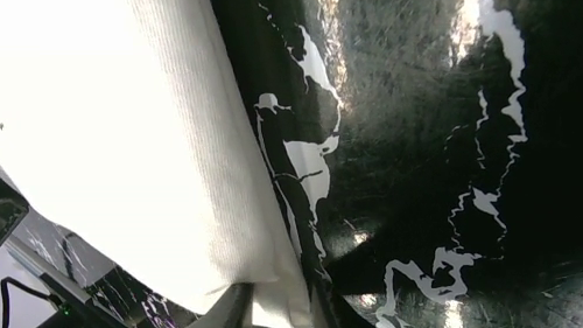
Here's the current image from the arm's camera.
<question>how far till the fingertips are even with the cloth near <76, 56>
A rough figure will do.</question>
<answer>Approx. 4 cm</answer>
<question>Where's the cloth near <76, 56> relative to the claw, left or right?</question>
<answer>Left</answer>
